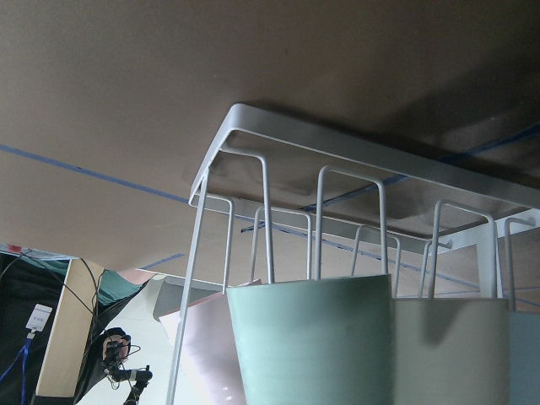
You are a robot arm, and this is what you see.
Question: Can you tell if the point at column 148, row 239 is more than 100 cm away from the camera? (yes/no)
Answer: no

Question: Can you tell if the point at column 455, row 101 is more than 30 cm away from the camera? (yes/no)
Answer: no

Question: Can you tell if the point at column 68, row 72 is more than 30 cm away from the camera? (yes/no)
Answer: no

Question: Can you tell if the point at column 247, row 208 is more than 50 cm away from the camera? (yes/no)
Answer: no

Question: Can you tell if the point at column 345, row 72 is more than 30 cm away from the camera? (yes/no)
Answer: no

